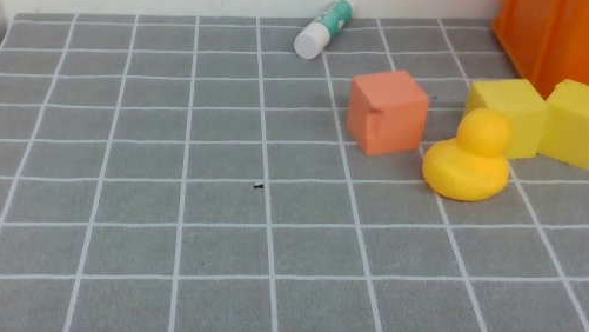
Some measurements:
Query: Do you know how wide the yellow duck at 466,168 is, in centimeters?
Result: About 4.4 cm across.
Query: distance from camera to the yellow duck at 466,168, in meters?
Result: 0.416 m, roughly.
